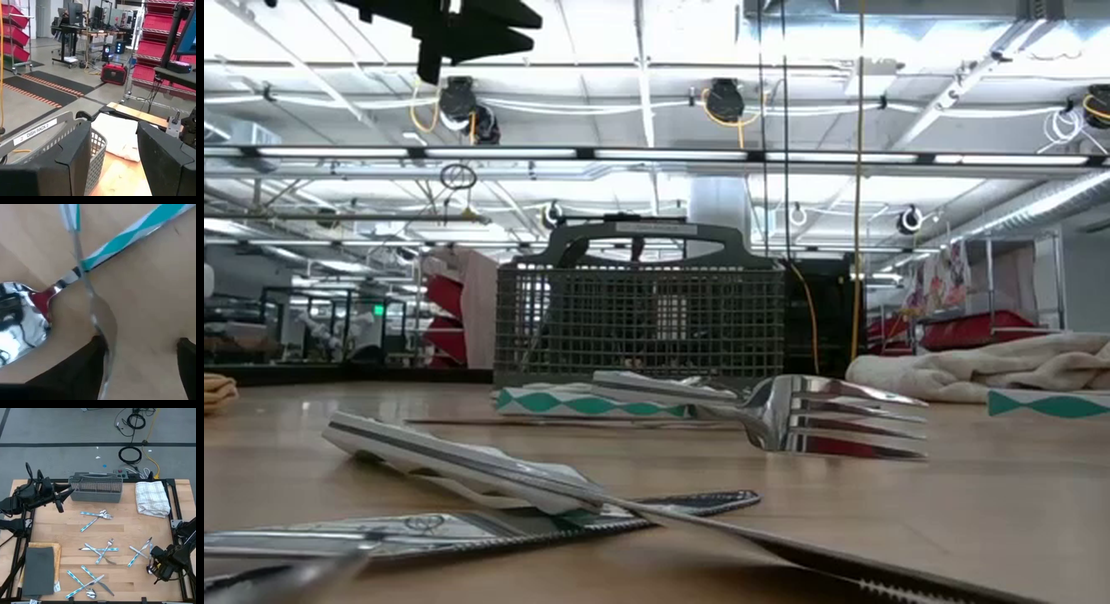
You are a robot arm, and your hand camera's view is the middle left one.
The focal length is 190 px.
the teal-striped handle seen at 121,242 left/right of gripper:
left
